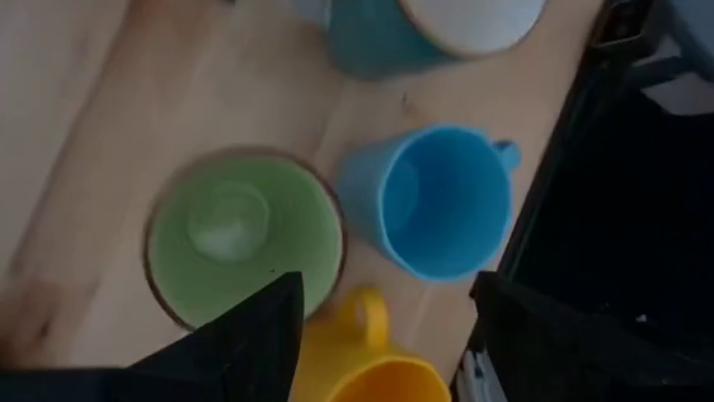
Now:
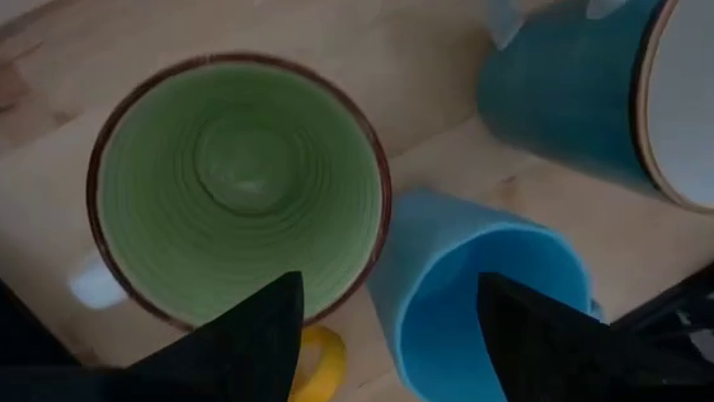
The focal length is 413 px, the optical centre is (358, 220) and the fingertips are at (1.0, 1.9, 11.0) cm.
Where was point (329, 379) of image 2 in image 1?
[382, 318]
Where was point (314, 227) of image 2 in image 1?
[300, 237]
